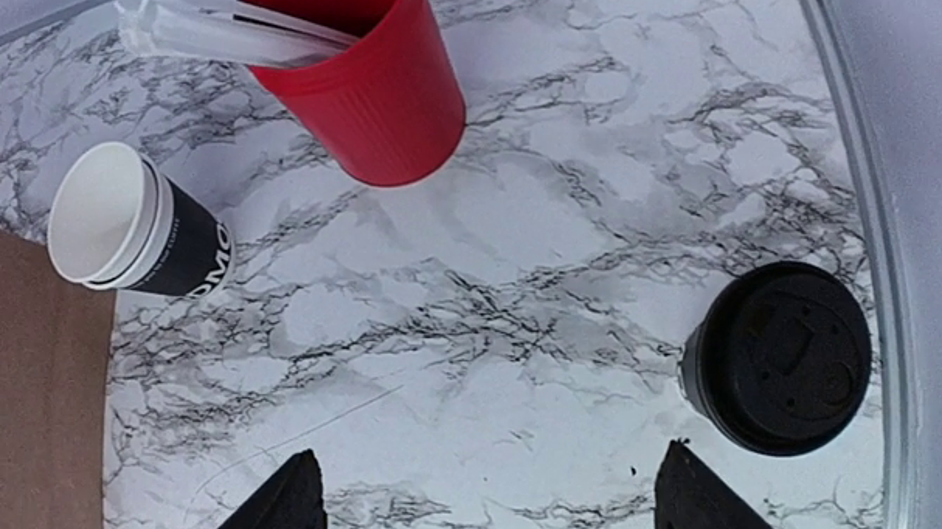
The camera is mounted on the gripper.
Which is horizontally closer to the image's right edge, the lid or the red cup?
the lid

If I drag the red cup straight toward the lid, which way does it move in the image, left or right?
right

If y grows downward from the top of the photo, does the lid have a smaller y than the red cup?
no

